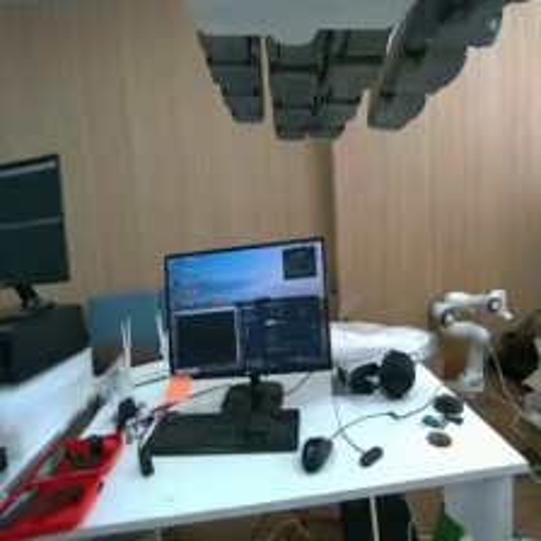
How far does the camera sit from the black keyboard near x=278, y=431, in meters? 0.932 m
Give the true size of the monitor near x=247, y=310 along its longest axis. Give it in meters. 0.538 m
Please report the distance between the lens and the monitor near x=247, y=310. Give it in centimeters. 110.1 cm
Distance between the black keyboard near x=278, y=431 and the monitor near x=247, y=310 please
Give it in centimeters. 31.2 cm
